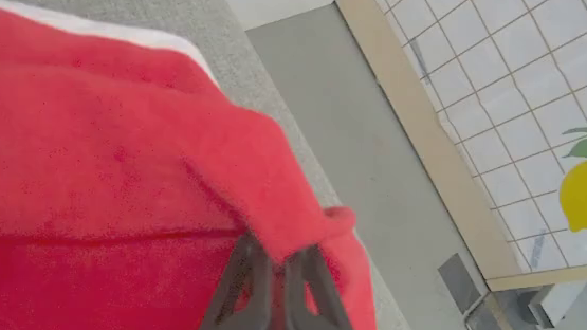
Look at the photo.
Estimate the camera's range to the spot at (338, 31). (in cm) 78.6
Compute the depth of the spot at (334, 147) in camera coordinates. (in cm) 71.2
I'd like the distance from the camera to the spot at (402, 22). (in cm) 70.9
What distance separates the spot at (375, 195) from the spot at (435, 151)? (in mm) 108
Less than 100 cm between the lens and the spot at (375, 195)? Yes.
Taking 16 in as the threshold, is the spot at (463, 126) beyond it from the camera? Yes.
